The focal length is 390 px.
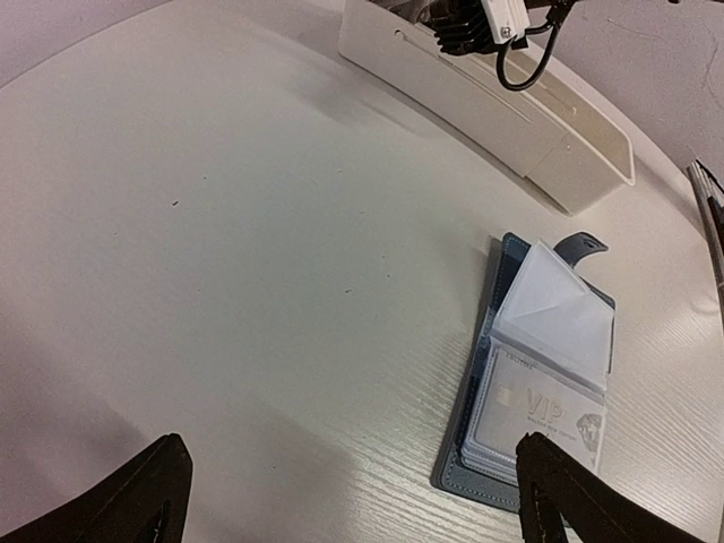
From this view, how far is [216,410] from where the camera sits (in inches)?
5.74

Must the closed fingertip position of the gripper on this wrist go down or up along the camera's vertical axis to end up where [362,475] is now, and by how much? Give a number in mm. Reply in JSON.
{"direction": "down", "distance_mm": 38}

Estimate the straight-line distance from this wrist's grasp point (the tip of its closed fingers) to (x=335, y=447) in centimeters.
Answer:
6.5

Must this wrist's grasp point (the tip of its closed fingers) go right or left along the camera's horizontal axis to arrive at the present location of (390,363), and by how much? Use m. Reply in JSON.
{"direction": "right", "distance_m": 0.019}

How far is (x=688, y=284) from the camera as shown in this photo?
0.318m

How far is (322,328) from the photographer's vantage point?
0.178m

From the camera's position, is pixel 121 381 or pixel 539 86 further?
pixel 539 86

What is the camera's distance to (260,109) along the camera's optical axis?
23.8 cm

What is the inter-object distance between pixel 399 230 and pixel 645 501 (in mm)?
256

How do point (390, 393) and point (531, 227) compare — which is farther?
point (531, 227)

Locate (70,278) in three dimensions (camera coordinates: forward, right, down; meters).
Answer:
(0.150, -0.133, 0.006)

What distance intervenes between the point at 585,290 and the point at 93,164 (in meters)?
0.313

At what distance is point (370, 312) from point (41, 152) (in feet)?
0.715

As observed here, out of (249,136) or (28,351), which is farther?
(249,136)

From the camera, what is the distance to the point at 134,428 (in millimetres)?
131

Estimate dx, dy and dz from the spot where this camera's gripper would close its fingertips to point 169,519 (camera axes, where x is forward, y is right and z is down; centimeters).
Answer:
(-1.5, -4.7, 1.4)

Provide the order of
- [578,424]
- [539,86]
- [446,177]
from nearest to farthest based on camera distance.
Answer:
[578,424] → [446,177] → [539,86]

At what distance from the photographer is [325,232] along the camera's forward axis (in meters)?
0.205

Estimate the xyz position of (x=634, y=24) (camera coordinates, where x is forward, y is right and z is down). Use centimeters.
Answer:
(41.8, 45.4, -38.7)

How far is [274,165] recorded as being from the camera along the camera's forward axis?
21.7 cm

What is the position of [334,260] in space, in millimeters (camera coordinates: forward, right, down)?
(197, -9, -2)

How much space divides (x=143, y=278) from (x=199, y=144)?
9.1cm

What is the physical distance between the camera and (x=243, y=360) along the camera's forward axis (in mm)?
160

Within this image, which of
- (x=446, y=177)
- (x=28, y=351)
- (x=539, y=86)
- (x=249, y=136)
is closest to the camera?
(x=28, y=351)

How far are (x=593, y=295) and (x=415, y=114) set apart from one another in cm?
18.8

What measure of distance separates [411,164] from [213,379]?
18.3 cm

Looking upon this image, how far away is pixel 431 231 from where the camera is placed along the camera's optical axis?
0.746 ft
